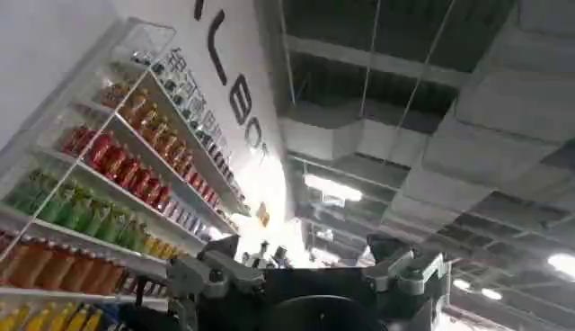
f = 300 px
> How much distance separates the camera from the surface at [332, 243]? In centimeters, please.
371 centimetres
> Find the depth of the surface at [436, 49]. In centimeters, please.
145 centimetres
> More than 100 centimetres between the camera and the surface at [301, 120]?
Yes
